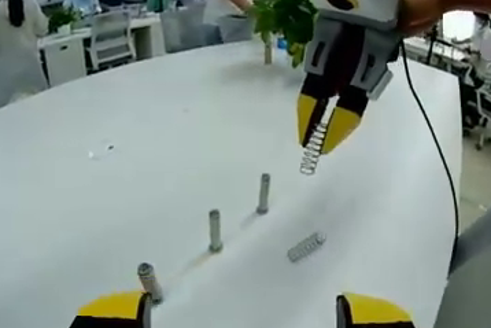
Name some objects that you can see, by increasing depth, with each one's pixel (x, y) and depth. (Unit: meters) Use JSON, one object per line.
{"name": "small metal cylinder", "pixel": [147, 277], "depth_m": 0.232}
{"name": "small metal cylinder", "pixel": [216, 236], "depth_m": 0.311}
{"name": "small metal cylinder", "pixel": [262, 207], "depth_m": 0.381}
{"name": "gray mesh chair", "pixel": [237, 28], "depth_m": 1.488}
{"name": "white cabinet", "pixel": [65, 61], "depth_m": 2.267}
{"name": "green potted plant", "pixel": [61, 18], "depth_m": 2.591}
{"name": "white office chair", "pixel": [111, 44], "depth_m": 2.612}

